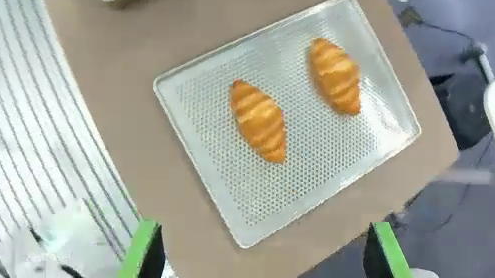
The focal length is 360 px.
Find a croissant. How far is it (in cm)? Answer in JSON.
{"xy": [259, 115], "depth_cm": 54.6}
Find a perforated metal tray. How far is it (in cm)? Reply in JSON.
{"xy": [259, 195], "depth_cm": 58.1}
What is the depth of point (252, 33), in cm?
59.5
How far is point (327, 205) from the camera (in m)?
0.611
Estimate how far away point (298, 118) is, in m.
0.612
